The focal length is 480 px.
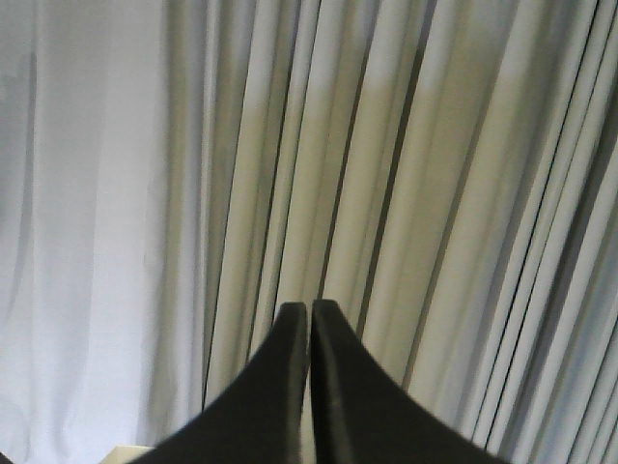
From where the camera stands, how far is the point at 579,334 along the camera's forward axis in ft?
3.62

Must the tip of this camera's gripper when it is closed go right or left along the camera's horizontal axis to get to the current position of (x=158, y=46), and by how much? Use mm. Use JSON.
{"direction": "left", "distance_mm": 287}

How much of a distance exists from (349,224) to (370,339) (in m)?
0.29

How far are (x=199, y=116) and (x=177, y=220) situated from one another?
0.762 ft

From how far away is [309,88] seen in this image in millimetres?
992

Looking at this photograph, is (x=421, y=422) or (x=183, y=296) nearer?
(x=421, y=422)

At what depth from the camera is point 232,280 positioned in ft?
3.64

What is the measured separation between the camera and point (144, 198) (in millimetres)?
974

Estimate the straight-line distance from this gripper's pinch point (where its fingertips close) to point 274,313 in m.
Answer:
1.03

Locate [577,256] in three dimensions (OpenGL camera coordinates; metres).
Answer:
(0.568, -0.080, -1.029)

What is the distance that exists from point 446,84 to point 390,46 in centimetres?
14.2

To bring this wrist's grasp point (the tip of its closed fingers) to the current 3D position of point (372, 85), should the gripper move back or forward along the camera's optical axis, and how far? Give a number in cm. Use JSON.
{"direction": "forward", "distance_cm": 87.0}

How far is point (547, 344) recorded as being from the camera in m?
1.10

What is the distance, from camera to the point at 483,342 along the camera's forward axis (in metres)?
1.12

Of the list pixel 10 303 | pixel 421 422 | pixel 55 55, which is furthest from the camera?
pixel 10 303

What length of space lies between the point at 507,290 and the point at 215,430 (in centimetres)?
111.4

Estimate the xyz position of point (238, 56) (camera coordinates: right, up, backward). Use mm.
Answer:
(-148, 338, -1002)

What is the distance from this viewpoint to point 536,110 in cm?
102.1

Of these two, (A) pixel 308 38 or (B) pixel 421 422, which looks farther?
(A) pixel 308 38

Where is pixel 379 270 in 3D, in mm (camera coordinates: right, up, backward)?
(157, -116, -1080)

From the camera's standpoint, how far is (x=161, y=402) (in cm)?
113.3

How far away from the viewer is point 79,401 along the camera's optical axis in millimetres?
1058

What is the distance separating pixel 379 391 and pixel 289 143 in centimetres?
96.7

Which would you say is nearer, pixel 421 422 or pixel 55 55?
pixel 421 422

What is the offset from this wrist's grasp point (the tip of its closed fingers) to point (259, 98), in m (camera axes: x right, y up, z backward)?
(-0.106, 0.282, -0.881)

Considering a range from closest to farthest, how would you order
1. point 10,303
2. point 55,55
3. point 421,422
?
point 421,422
point 55,55
point 10,303

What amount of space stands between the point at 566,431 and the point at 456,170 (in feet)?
2.24
